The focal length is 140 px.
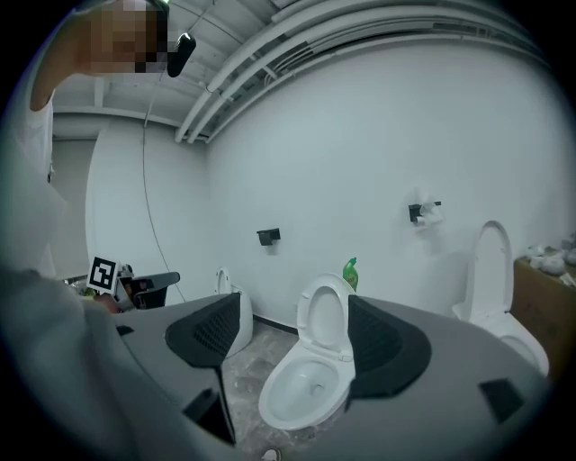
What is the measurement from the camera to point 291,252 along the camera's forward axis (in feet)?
3.778

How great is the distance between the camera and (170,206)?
138.6 cm

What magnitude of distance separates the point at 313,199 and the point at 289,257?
52.9cm

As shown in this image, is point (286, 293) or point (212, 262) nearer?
point (286, 293)

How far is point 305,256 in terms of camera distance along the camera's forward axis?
1.079 m

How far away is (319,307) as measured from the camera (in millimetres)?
677

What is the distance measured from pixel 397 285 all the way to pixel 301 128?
140.5 centimetres

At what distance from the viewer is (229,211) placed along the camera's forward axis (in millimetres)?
1575

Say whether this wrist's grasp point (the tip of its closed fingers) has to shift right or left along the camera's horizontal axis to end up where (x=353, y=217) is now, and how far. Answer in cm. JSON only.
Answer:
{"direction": "right", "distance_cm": 44.1}

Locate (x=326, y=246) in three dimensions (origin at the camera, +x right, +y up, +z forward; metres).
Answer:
(0.276, -0.133, 0.980)

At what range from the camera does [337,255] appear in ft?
3.080

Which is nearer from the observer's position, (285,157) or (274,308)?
(285,157)

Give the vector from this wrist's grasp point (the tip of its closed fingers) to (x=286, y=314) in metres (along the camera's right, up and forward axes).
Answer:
(-0.017, -0.827, 1.140)

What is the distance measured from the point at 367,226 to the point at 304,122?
0.975 metres

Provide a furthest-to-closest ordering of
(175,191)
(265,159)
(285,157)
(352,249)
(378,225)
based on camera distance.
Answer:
(175,191) → (265,159) → (285,157) → (352,249) → (378,225)

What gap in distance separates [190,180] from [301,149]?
1.618 m

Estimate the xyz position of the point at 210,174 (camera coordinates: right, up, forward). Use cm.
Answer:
(-117.9, 81.0, 178.7)

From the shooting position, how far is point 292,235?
113.0cm

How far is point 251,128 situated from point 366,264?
172.4 centimetres

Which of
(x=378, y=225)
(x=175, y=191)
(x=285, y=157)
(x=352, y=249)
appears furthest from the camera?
(x=175, y=191)

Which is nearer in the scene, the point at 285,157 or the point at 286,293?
the point at 285,157

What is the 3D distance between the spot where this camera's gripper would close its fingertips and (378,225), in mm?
893

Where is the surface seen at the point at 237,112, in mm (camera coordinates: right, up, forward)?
(-628, 1410, 1288)

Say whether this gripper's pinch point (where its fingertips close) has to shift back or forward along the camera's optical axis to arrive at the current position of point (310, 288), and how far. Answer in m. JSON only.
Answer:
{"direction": "forward", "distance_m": 0.624}

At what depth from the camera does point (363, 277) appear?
85.2cm

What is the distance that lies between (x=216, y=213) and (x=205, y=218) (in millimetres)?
187

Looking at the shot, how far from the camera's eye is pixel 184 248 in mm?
1465
